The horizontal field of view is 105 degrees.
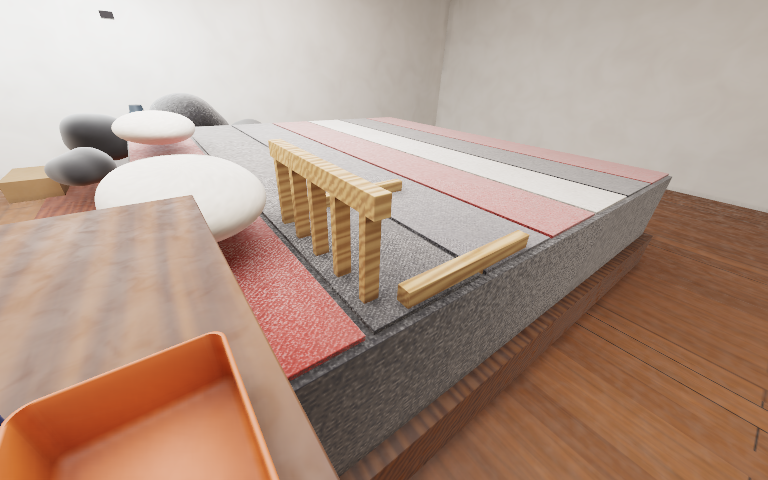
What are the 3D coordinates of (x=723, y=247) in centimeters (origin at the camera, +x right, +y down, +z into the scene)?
(270.7, 6.0, 234.5)

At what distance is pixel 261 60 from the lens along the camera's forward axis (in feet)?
12.790

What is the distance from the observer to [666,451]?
100.9 centimetres

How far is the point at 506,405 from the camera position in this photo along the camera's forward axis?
3.702 ft

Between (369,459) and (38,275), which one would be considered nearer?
(38,275)

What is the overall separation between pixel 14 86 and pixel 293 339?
14.211 feet

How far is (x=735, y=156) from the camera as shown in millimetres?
3137

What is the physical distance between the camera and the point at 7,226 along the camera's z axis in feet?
1.341

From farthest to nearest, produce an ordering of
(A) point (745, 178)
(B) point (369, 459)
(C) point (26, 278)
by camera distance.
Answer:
(A) point (745, 178)
(B) point (369, 459)
(C) point (26, 278)

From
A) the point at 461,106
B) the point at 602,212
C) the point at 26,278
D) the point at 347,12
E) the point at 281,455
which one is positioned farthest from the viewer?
the point at 461,106

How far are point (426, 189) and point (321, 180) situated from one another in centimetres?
77.2

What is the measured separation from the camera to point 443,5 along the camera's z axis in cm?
520.0

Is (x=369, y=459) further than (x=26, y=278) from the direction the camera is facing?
Yes

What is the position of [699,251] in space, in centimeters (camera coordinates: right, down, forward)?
(243.5, 8.9, 227.0)

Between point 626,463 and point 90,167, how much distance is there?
373.9 cm

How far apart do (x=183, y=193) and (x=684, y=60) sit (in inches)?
194.26

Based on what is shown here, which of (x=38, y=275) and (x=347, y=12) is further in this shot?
(x=347, y=12)

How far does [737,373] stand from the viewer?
4.266ft

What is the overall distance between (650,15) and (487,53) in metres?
2.146

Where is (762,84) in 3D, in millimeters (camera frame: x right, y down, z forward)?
(3710, -1524, 2883)

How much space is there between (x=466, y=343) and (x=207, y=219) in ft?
2.449

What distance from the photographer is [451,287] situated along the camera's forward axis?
72.6cm

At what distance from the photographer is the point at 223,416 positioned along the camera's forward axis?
195 mm
